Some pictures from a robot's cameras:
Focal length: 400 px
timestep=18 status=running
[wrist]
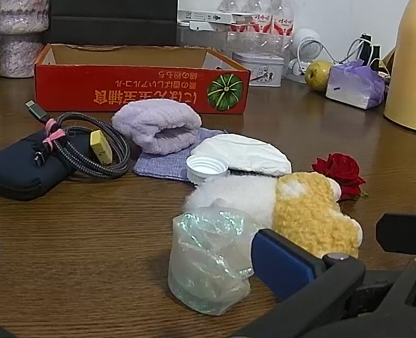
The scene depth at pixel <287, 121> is 634 millimetres.
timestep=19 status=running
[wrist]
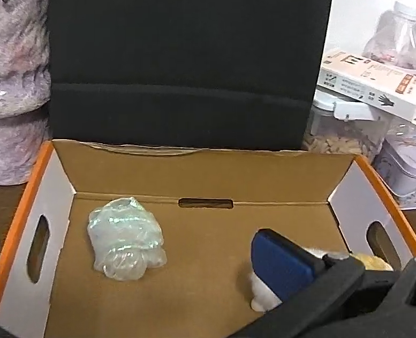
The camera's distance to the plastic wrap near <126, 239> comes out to 307 millimetres.
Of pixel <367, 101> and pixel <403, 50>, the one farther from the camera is pixel <403, 50>.
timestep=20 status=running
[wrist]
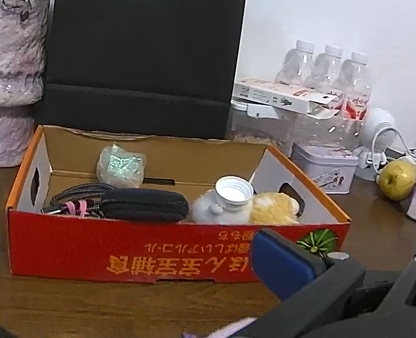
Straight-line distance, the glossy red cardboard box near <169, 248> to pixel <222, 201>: 102 millimetres.
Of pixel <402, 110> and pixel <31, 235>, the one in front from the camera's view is pixel <31, 235>.
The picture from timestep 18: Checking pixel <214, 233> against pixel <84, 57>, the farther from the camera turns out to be pixel <84, 57>.
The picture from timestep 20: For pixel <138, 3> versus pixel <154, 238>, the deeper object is pixel <138, 3>.
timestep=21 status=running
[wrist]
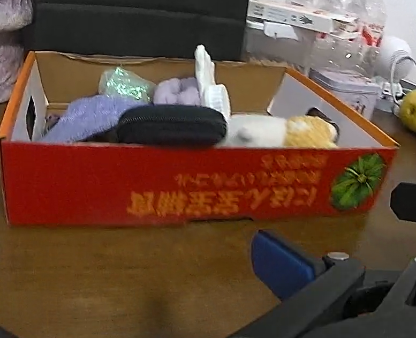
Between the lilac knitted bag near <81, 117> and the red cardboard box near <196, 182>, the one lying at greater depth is the lilac knitted bag.
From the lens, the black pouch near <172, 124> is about 248 millimetres away.
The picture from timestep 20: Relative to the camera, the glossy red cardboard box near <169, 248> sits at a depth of 342 millimetres.
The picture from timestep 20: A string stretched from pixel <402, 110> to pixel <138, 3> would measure 613 millimetres.
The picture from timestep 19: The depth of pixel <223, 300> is 331 millimetres.
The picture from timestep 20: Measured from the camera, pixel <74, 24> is 462 millimetres away.
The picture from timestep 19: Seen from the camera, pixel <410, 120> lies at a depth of 368 millimetres.
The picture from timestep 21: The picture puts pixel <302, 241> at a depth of 312 millimetres.
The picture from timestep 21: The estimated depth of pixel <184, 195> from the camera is 285 millimetres.
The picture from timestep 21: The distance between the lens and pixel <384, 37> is 658 millimetres.
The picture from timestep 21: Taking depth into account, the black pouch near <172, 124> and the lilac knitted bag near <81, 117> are 165 millimetres apart.
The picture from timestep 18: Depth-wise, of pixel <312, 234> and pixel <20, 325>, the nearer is pixel <20, 325>.
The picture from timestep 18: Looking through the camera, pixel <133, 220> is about 324 millimetres away.
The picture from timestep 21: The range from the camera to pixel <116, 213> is 277 millimetres.
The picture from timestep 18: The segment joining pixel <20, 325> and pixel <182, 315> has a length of 98 millimetres.
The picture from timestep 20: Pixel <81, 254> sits 323 millimetres from the camera.
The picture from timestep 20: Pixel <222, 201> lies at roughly 424 millimetres from the camera.
